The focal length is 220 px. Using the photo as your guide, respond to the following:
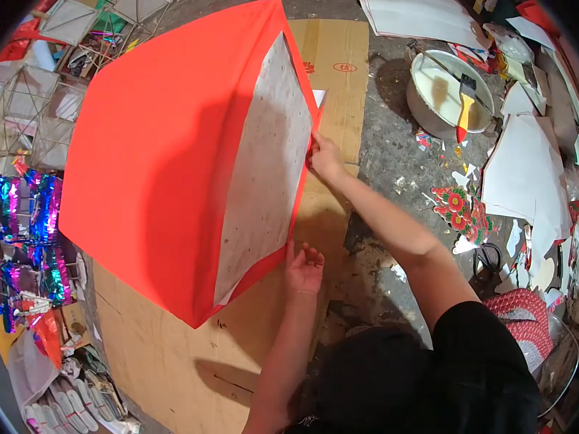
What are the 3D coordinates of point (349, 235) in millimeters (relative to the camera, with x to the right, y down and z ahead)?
(136, 41, 486)

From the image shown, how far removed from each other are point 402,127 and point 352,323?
1.597ft

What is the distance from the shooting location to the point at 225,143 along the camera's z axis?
176mm

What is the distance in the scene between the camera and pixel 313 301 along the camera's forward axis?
39.0cm

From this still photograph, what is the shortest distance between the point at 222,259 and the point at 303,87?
31.2cm

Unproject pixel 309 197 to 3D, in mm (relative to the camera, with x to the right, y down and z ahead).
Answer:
(46, -45, 505)

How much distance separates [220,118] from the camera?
16.3 cm

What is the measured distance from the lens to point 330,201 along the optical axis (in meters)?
0.49

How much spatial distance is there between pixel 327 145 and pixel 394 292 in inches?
14.13

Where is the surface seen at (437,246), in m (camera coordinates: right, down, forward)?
(0.212, 0.038, 0.264)

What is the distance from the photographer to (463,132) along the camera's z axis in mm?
299

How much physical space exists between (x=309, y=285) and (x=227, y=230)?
0.818 feet

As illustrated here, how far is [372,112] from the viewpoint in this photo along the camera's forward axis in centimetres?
47.1

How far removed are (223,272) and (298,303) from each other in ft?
0.71

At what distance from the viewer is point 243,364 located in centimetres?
54.8

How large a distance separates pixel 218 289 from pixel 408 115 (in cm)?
54.4

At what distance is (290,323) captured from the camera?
1.219 ft

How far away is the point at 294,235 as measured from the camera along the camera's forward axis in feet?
1.69
